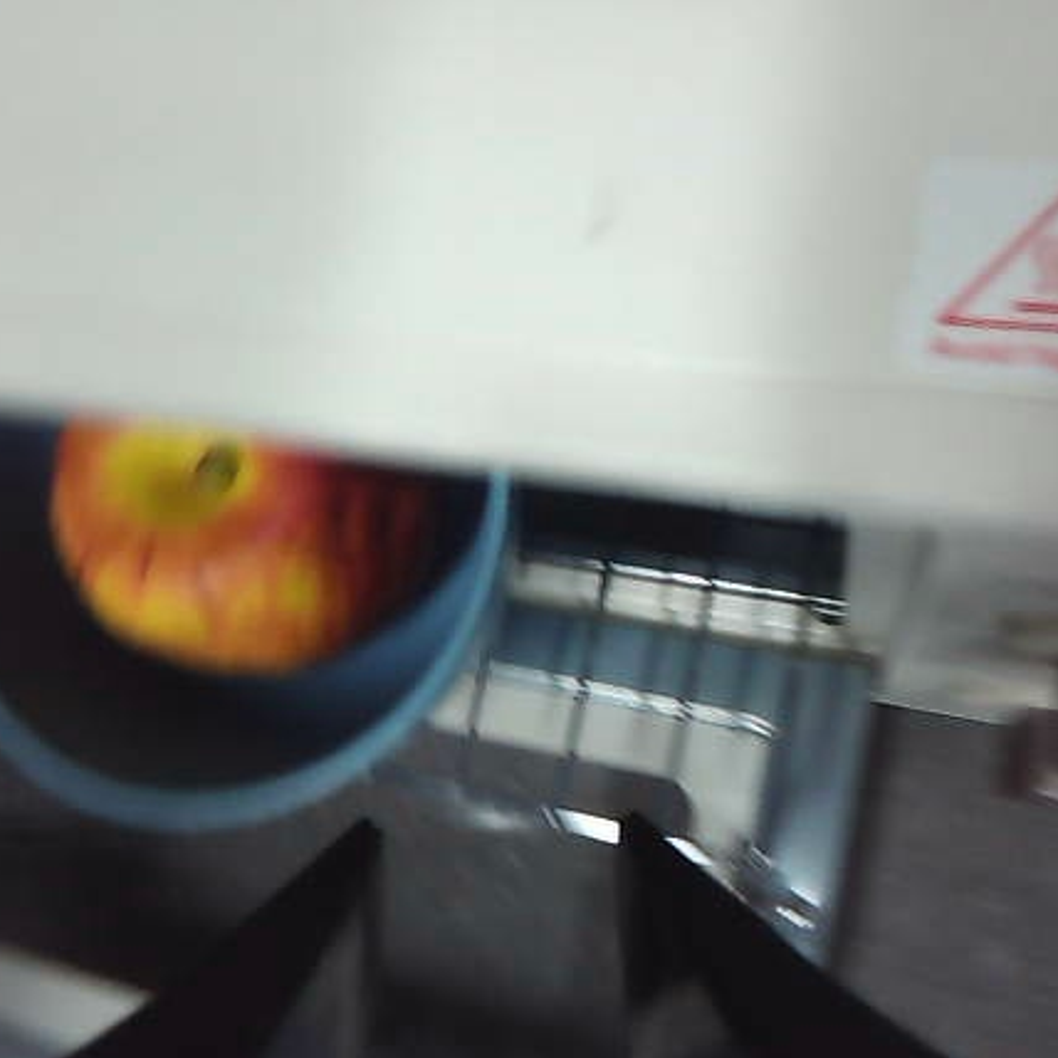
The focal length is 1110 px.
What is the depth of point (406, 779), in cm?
32.2
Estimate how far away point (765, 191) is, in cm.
11.0
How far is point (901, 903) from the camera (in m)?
0.281
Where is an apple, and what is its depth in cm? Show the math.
Pixel: (216, 545)
Edges: (50, 521), (405, 586)
Apparent span = √((405 - 50)² + (586 - 521)²) = 361 px
Actual span ≈ 6.9 cm
Depth = focal length · actual span / apparent span = 1110 · 6.9 / 361 = 21.2 cm
